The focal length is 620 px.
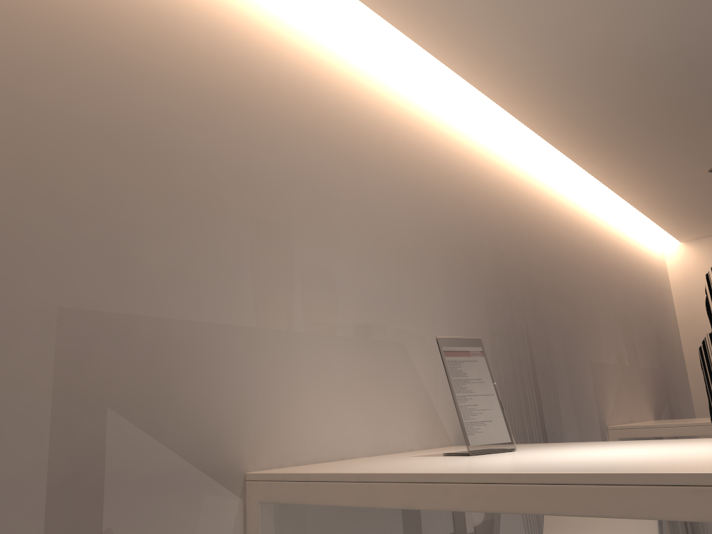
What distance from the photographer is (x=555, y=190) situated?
3719 millimetres

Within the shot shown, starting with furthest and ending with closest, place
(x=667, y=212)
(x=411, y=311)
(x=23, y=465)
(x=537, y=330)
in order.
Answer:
(x=667, y=212) > (x=537, y=330) > (x=411, y=311) > (x=23, y=465)

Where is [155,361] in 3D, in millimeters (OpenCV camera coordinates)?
(-457, 215, 1404)

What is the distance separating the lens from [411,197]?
2.42m

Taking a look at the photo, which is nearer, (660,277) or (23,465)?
(23,465)

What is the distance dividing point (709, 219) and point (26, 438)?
16.9 ft

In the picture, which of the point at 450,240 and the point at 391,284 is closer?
the point at 391,284

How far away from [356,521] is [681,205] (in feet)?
12.5

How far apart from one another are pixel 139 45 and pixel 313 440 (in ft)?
3.76

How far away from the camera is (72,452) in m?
1.22

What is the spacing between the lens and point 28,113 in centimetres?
129

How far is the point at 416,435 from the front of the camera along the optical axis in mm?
2121

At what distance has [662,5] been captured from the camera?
88.6 inches

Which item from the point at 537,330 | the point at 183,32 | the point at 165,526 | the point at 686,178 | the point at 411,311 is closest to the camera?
the point at 165,526

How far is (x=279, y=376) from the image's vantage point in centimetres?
169

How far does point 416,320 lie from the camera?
226cm

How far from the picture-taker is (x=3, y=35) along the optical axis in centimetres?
129

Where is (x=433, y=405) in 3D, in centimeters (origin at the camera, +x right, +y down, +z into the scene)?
(28, 50, 224)

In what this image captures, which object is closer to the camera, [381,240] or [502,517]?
[381,240]

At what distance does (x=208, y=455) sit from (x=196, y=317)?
331mm

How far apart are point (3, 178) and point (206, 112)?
59 cm

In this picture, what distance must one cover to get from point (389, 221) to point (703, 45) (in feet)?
4.97

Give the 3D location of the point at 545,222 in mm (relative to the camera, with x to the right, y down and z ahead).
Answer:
(1070, -249, 3481)
